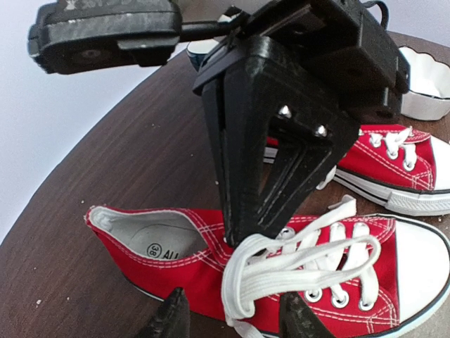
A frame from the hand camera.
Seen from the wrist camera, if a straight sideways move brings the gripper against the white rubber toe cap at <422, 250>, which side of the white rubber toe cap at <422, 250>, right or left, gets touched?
left

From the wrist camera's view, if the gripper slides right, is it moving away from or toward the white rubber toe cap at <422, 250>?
toward

